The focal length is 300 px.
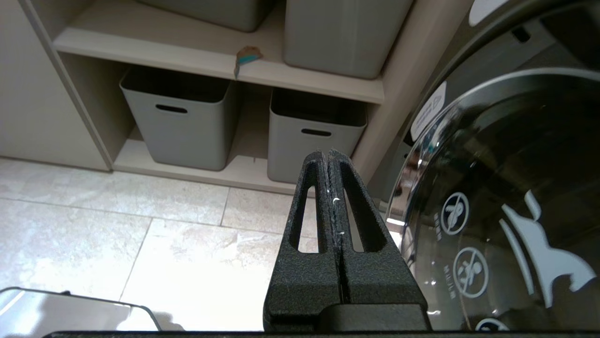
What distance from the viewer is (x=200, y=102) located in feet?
2.467

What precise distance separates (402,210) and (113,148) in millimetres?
857

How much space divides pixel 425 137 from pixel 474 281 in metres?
0.219

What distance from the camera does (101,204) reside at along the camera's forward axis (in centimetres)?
89.8

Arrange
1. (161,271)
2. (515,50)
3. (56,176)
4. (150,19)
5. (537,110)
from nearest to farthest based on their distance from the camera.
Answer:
(537,110) → (515,50) → (150,19) → (161,271) → (56,176)

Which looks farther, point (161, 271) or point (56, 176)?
point (56, 176)

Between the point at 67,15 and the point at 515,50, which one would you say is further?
the point at 67,15

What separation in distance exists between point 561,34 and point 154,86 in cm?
91.7

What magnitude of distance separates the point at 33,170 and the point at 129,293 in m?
0.526

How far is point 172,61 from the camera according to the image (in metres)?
0.659

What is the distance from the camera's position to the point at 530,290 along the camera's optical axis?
0.267m

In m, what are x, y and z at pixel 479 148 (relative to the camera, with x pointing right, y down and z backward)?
(0.212, -0.023, -0.361)

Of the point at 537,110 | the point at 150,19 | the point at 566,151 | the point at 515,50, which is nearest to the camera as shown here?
the point at 566,151

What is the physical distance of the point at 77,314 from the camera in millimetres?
502

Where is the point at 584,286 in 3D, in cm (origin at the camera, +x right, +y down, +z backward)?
(21.8, 9.1, -23.1)

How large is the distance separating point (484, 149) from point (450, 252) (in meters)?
0.132

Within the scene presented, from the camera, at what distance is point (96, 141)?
846 millimetres

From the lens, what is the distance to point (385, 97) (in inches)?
27.20

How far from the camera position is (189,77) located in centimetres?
101.6

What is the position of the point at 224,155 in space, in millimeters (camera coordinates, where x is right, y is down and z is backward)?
(-241, -40, -957)

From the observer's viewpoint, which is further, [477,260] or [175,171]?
[175,171]

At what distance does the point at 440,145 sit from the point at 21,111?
97.1 cm

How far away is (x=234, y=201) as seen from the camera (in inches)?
38.81
